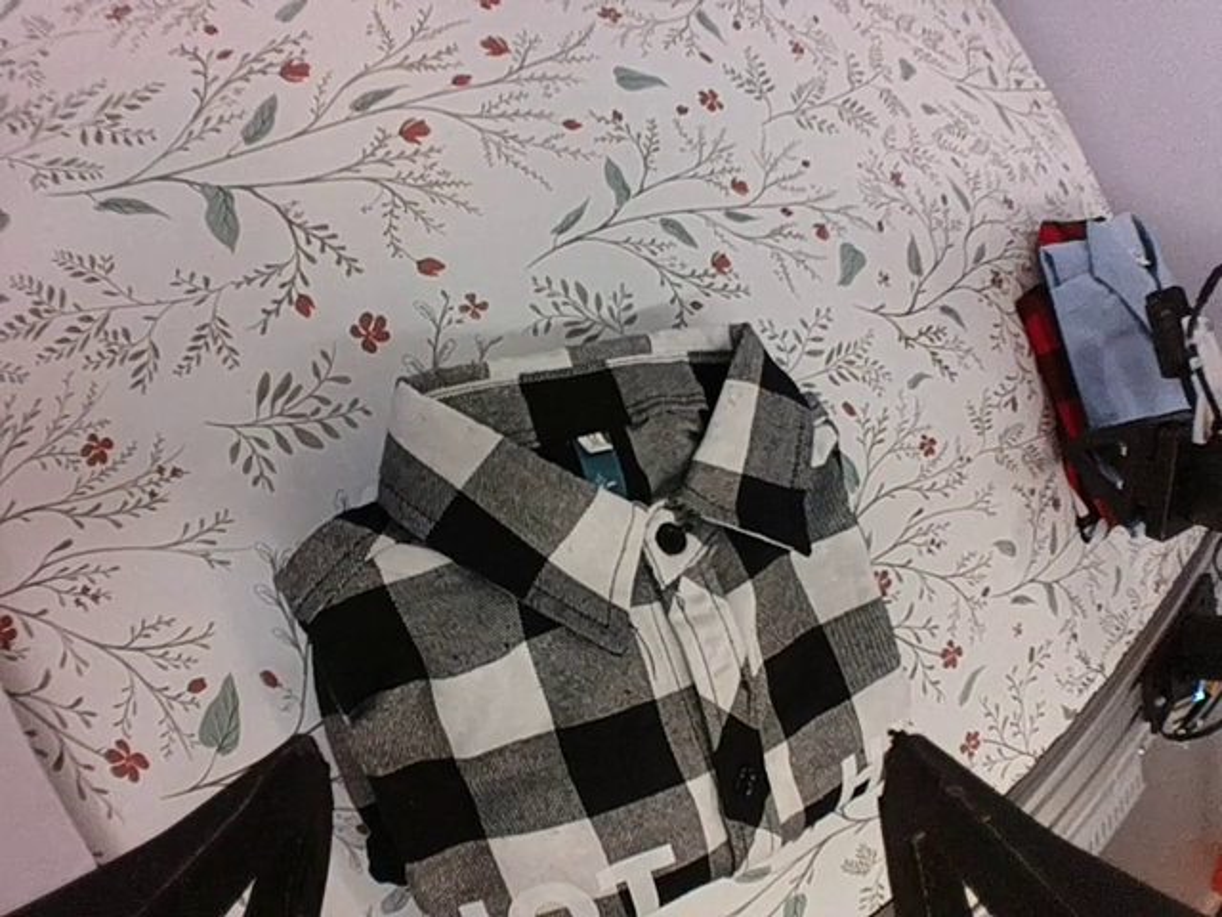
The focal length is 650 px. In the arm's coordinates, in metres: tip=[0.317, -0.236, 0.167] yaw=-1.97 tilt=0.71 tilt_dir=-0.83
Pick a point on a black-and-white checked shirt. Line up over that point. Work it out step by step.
Black-and-white checked shirt: at (600, 629)
Going straight down, the gripper lands at: (486, 672)
Error right in the image ≈ 0.038 m
Error up in the image ≈ 0.014 m
Image right, in the arm's axes = (cos(yaw), sin(yaw)) = (cos(-1.97), sin(-1.97)) = (-0.389, -0.921)
Image up, in the arm's axes = (-sin(yaw), cos(yaw)) = (0.921, -0.389)
Move = error right × image right + error up × image up = 0.038 × (-0.389, -0.921) + 0.014 × (0.921, -0.389) = (-0.002, -0.040) m
Goal = tip + move = (0.317, -0.236) + (-0.002, -0.040) = (0.315, -0.276) m
Distance to move = √((-0.002)² + (-0.040)²) = 0.040 m
Lined up before moving (within 0.02 m)? 0.040 ≥ 0.02, so no
